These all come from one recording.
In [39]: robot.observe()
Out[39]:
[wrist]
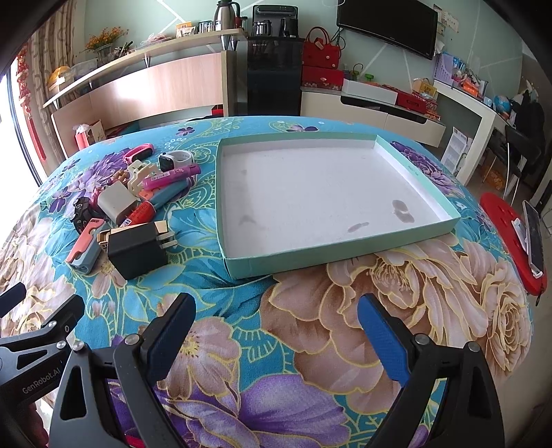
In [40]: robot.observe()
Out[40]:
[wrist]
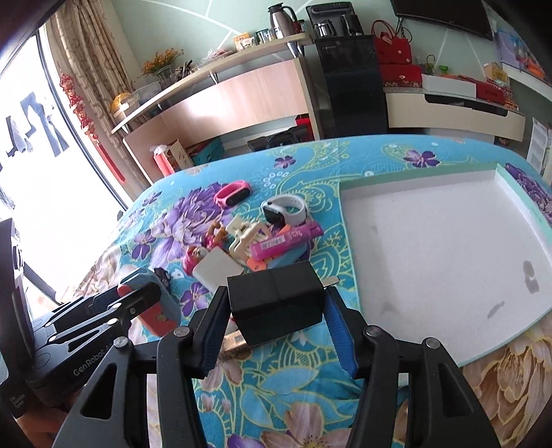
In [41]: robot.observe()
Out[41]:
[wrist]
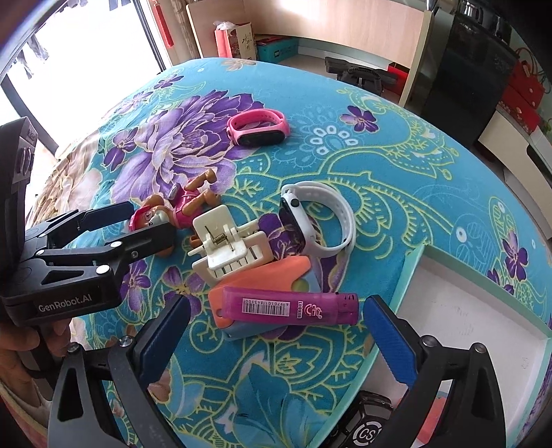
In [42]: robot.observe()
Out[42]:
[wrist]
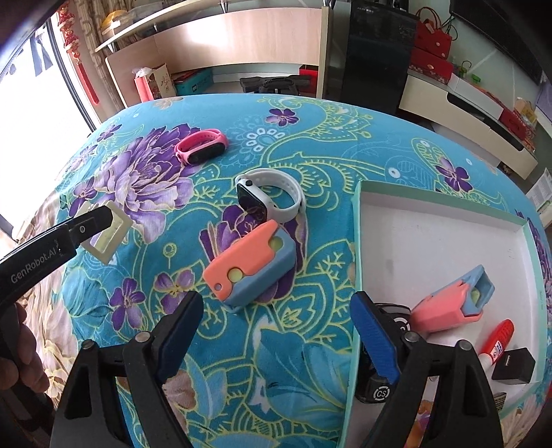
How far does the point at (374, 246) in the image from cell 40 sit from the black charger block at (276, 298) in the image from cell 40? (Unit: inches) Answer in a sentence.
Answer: A string stretched from the black charger block at (276, 298) in the image from cell 40 to the point at (374, 246) in the image from cell 40 would measure 5.7 in.
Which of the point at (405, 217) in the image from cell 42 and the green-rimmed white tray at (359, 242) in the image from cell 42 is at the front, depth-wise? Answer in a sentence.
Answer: Between the point at (405, 217) in the image from cell 42 and the green-rimmed white tray at (359, 242) in the image from cell 42, the one more in the foreground is the green-rimmed white tray at (359, 242) in the image from cell 42.
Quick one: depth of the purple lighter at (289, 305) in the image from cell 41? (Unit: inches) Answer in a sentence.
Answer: In camera coordinates, the purple lighter at (289, 305) in the image from cell 41 has a depth of 4.4 in.
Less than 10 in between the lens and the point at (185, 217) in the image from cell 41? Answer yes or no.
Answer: yes
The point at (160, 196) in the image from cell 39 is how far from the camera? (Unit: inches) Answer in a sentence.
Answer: From the lens, the point at (160, 196) in the image from cell 39 is about 9.1 in away.
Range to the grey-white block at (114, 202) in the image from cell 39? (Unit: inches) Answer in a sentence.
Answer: The distance between the lens and the grey-white block at (114, 202) in the image from cell 39 is 8.0 in.
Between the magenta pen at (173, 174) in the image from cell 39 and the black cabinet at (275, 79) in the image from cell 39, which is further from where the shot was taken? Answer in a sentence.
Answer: When the black cabinet at (275, 79) in the image from cell 39 and the magenta pen at (173, 174) in the image from cell 39 are compared by camera distance, the farther is the black cabinet.
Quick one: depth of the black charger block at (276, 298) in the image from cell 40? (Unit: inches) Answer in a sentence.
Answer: From the lens, the black charger block at (276, 298) in the image from cell 40 is about 4.3 in away.
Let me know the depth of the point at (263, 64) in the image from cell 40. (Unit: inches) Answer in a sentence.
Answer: The distance from the camera to the point at (263, 64) in the image from cell 40 is 45.3 in.
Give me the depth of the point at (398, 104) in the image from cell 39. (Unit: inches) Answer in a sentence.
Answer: The distance between the lens and the point at (398, 104) in the image from cell 39 is 45.9 in.
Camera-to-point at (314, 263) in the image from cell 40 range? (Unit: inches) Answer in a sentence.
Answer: The depth of the point at (314, 263) in the image from cell 40 is 8.7 in.
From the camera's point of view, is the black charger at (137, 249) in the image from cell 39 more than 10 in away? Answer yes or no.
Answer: no
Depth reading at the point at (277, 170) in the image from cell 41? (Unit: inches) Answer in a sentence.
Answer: The point at (277, 170) in the image from cell 41 is at a depth of 6.9 in.
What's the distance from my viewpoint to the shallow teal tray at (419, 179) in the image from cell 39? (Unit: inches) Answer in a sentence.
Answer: The distance between the lens and the shallow teal tray at (419, 179) in the image from cell 39 is 10.3 in.
